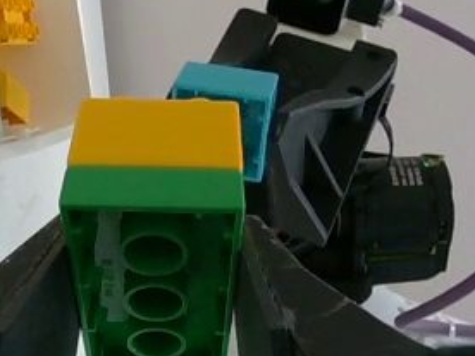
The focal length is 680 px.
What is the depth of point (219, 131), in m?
0.130
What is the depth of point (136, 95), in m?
0.887
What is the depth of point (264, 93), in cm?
22.3
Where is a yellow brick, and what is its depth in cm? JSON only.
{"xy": [119, 131], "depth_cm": 13.0}
